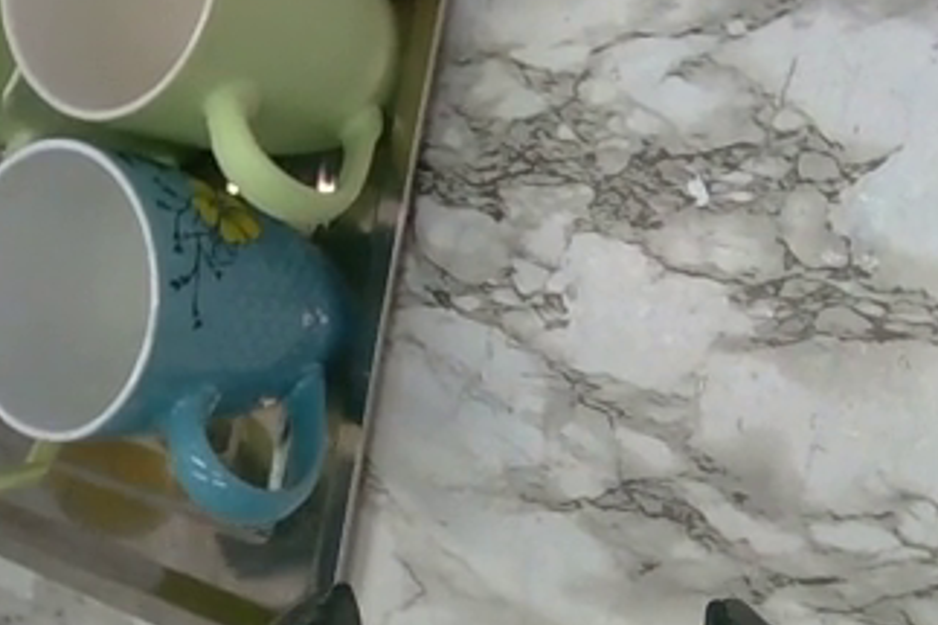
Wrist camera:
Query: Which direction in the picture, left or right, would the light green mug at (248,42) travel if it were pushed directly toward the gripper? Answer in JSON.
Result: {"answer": "right"}
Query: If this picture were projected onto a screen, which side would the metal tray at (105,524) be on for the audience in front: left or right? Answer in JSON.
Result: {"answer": "left"}
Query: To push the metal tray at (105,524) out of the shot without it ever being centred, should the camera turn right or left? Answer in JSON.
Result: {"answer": "right"}
